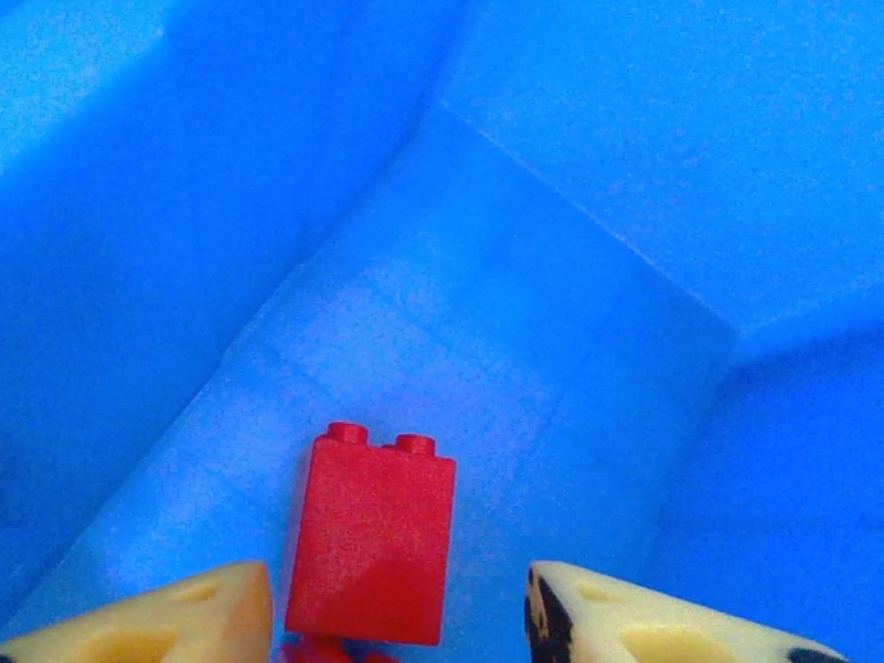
Please check if the fingers are aligned to the red brick at (371, 534) within 3 cm. Answer yes or no. yes
if the hand moves 1 cm straight ahead, does it still fall short of the red brick at (371, 534)
Answer yes or no. yes
